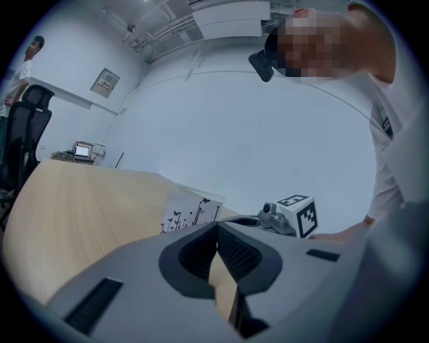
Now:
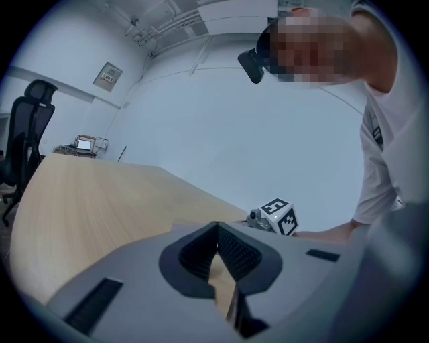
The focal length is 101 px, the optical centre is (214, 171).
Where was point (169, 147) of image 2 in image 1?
[166, 152]
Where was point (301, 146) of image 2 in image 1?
[300, 146]
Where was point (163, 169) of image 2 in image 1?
[161, 175]
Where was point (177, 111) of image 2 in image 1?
[174, 116]
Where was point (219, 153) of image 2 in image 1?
[217, 157]
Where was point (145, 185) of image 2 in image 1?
[141, 192]
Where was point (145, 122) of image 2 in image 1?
[142, 127]
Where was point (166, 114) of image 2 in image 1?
[163, 120]
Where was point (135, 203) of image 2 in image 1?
[129, 211]
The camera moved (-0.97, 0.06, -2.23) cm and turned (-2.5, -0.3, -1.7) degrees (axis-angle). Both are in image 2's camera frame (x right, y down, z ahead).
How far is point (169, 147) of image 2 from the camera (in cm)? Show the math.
Same point in image 1: (166, 152)
Lens distortion: small
With the camera's turn undone = (166, 152) rotated by (2.5, 0.3, 1.7) degrees = (167, 146)
Parallax in x = 167 − 169 = -2 px, too small to triangulate
Depth by eye ≈ 104.3 cm
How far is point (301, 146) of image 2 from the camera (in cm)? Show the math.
Same point in image 1: (300, 146)
Lens distortion: too large to triangulate
Depth by eye ≈ 63.4 cm
